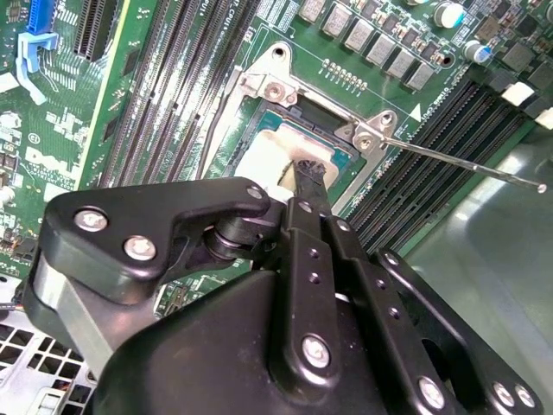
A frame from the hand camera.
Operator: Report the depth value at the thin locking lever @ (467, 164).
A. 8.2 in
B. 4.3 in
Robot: B
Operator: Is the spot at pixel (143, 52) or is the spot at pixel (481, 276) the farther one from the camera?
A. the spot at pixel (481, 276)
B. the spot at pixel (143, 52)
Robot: A
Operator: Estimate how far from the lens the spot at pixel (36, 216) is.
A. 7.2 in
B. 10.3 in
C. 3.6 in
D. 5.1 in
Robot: A
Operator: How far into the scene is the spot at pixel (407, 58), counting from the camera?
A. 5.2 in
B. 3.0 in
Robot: A
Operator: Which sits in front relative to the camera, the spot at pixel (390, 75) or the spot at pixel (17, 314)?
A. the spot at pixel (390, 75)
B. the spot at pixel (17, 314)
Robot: A
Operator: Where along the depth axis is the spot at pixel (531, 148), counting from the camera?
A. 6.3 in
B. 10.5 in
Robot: A
